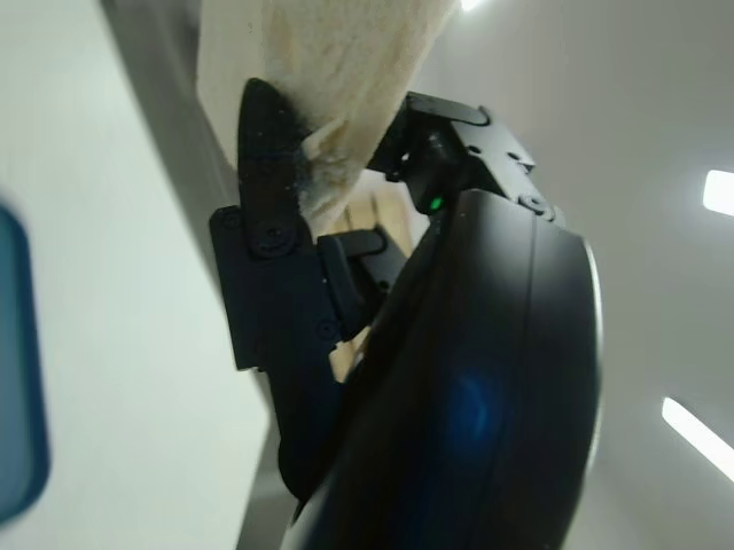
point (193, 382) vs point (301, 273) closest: point (301, 273)
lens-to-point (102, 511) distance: 27.9 cm
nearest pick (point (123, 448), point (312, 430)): point (312, 430)
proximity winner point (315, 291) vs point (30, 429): point (315, 291)
